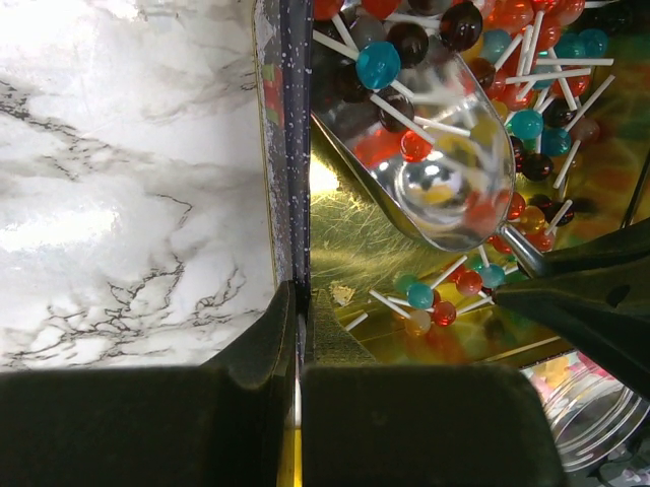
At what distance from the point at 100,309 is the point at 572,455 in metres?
0.455

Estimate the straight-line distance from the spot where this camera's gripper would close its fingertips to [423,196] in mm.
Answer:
60

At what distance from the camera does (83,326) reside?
0.553ft

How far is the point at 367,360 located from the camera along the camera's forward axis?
0.082 m

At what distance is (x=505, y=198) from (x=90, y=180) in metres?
0.161

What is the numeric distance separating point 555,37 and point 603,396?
0.341 meters

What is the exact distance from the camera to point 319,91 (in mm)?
141

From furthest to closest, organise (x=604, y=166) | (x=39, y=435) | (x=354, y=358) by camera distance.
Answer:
(x=604, y=166), (x=354, y=358), (x=39, y=435)

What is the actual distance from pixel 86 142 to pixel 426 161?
4.90 inches

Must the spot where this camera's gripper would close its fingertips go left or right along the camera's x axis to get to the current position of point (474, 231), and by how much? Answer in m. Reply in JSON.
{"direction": "right", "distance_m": 0.068}

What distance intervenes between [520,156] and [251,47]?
137mm

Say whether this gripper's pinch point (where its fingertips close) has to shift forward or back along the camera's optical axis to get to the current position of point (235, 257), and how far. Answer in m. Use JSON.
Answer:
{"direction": "forward", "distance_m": 0.030}

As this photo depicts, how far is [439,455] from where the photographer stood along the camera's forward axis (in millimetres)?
30

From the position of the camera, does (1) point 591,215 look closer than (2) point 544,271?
No

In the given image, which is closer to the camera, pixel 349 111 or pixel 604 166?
pixel 349 111

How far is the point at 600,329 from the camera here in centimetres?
14.3

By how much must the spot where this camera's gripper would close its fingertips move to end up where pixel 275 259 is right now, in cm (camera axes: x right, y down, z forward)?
(-1.7, -1.4, 3.3)

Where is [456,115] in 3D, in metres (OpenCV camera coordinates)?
(0.049, -0.050, 0.150)

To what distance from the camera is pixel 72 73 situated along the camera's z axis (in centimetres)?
13.0

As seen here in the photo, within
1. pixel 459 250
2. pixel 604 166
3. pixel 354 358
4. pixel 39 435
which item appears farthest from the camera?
pixel 604 166

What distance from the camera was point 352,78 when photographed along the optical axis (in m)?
0.137

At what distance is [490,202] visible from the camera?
0.161 meters

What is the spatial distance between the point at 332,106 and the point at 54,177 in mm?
103

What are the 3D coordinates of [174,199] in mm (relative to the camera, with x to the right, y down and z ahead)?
(-62, -20, 159)

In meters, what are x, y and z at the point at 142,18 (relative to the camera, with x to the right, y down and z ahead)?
(-0.061, -0.076, 0.130)

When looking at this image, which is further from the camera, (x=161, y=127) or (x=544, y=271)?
(x=544, y=271)

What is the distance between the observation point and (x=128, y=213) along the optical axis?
15.5cm
